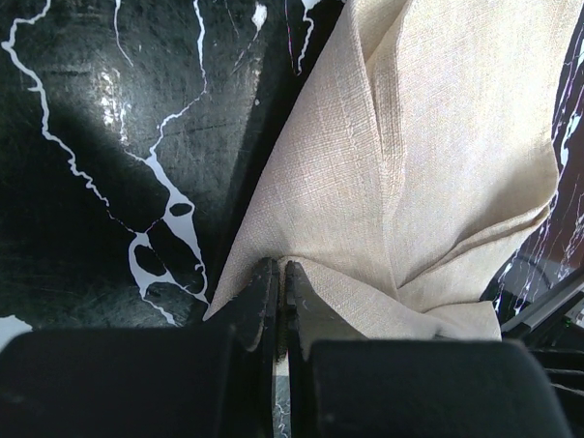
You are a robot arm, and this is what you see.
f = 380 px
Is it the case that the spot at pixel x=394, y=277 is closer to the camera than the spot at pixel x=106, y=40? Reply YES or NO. NO
